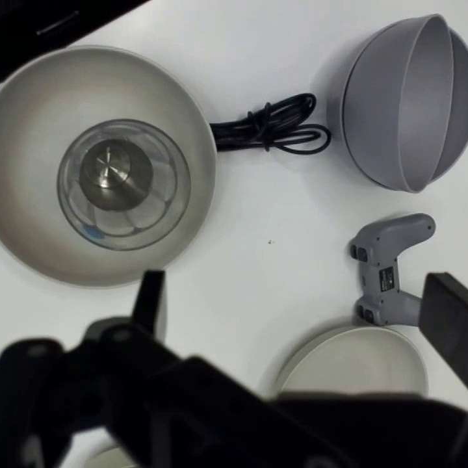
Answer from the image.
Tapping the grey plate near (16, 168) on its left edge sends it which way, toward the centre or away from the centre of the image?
toward the centre
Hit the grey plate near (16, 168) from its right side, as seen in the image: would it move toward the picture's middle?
no
